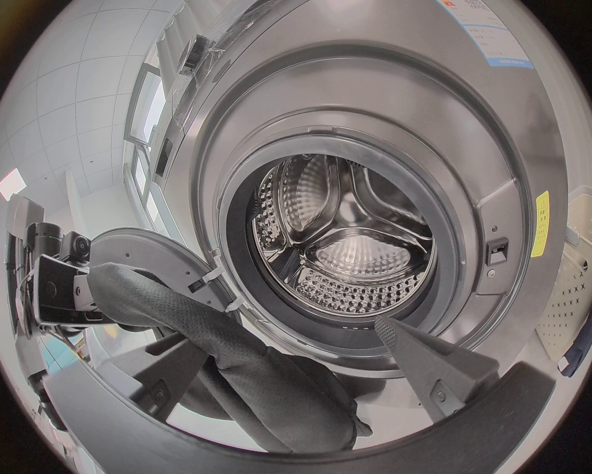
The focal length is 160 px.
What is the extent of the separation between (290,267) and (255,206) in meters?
0.278

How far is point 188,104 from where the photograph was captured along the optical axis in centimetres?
15.1

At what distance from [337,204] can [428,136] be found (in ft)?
1.176

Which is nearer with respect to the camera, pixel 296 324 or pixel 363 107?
pixel 363 107

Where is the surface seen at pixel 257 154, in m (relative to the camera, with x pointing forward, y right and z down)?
(0.147, -0.039, -0.082)

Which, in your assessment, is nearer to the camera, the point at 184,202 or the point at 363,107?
the point at 363,107

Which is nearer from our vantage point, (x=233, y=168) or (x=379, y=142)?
(x=379, y=142)

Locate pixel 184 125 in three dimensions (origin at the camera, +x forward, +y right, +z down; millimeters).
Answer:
(173, -163, -162)

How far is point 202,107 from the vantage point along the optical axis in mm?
146

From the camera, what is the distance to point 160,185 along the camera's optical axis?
300 mm

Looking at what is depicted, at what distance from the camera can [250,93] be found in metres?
0.124

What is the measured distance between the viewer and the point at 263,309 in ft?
0.954

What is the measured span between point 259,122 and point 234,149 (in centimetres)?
4.7

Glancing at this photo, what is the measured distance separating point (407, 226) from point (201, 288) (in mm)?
492

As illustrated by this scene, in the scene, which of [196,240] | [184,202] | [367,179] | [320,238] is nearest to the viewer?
[184,202]

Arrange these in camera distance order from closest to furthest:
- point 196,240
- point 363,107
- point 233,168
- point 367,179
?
point 363,107 < point 233,168 < point 196,240 < point 367,179

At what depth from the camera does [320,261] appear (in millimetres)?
556

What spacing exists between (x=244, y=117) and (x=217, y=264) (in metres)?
0.268

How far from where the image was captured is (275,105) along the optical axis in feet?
0.402

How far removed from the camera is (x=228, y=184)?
186 mm

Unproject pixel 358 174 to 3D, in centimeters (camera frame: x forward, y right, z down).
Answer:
(37.7, 16.0, -15.9)

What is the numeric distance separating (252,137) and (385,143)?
5.09 inches

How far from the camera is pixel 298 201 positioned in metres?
0.522
